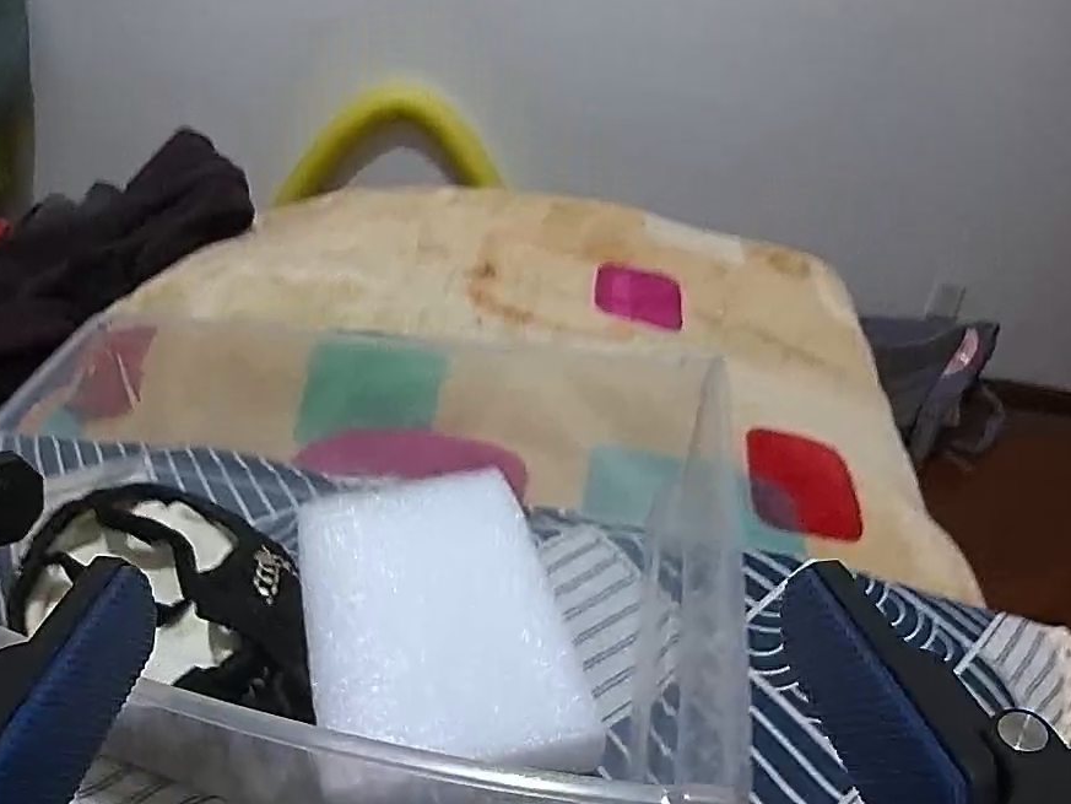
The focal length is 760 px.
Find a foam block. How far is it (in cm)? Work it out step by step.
Location: (439, 641)
Edge pixels: (309, 653), (561, 617)
Apparent span = sqrt((561 - 309)**2 + (653 - 617)**2) = 255 px
Real span ~ 7.6 cm
Distance = focal length * real span / apparent span = 760 * 7.6 / 255 = 22.7 cm
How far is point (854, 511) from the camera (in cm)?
48.1
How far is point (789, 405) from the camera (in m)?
0.577
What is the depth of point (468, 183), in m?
1.493
